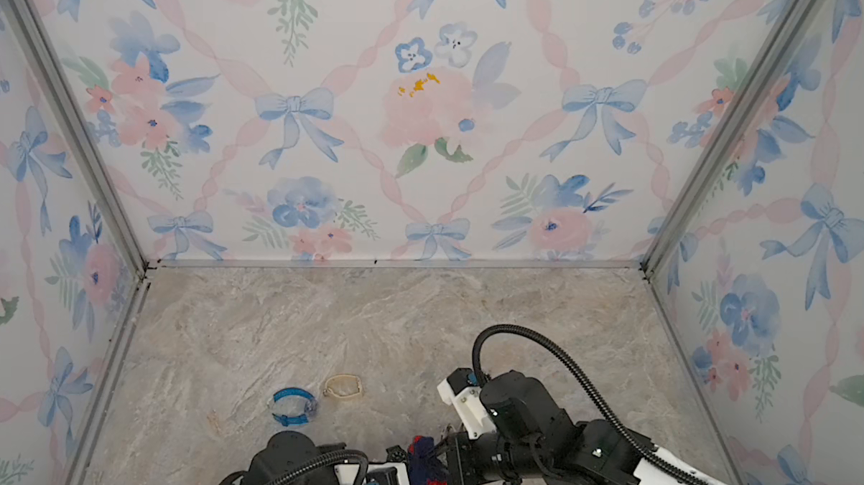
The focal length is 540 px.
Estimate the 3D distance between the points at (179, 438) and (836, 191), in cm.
112.0
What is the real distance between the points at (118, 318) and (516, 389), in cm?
94.7
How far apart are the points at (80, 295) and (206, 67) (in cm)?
49.3
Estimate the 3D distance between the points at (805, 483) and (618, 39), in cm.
77.2
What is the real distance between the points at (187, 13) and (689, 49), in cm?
83.4
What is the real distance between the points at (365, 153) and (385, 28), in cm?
23.5
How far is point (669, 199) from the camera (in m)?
1.135
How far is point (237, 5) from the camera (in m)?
0.850
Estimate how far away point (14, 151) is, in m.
0.843
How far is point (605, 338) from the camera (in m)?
1.112
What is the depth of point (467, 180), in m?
1.109
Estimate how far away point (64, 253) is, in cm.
98.1
